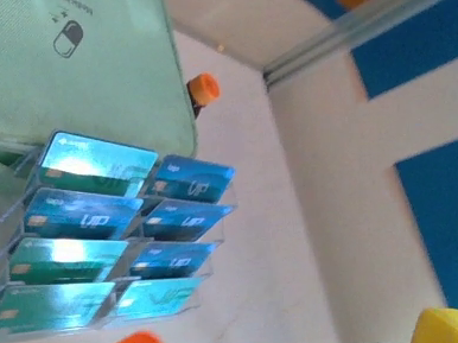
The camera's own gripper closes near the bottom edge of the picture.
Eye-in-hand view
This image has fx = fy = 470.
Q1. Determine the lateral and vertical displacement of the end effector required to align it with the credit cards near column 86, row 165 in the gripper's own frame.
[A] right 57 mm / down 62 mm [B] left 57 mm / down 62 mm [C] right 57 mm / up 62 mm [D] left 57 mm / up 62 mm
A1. [B] left 57 mm / down 62 mm

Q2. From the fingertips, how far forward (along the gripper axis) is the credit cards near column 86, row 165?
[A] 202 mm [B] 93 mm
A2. [A] 202 mm

